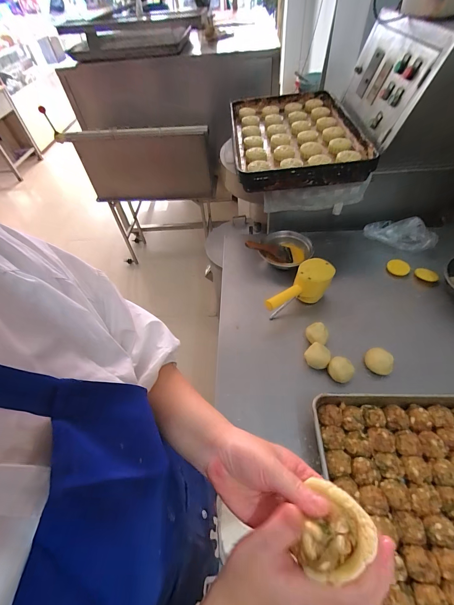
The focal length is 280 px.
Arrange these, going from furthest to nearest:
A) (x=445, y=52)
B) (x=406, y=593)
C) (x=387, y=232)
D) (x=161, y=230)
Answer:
(x=161, y=230) → (x=387, y=232) → (x=445, y=52) → (x=406, y=593)

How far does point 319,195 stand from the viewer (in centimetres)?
87.5

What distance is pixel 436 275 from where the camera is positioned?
0.794 meters

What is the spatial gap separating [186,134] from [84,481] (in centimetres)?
160.9

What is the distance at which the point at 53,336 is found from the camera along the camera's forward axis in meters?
0.214

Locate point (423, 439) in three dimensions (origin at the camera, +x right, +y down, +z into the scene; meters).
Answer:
(0.362, 0.254, 0.513)

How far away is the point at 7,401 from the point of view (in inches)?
6.47

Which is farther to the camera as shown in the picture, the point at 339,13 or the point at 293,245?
the point at 339,13

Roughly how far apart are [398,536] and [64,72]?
2134 millimetres

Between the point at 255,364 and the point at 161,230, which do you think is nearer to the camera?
the point at 255,364

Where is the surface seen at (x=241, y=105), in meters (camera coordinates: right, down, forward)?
(0.061, -0.817, 1.155)

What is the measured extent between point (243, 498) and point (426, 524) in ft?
1.222

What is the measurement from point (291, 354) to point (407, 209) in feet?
2.512

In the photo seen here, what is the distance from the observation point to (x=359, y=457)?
49.0cm

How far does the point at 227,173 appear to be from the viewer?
102.1 cm

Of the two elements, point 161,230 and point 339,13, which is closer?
point 339,13

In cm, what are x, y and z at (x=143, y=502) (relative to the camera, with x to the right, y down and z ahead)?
(-6.0, 14.5, 20.2)

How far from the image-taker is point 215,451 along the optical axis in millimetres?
291

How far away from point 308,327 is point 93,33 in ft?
7.084

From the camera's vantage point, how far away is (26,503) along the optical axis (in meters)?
0.158

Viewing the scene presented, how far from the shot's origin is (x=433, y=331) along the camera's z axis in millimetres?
745

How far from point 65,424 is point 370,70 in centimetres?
127.9

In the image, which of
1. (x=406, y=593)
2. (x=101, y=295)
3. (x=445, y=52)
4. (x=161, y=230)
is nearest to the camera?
(x=101, y=295)
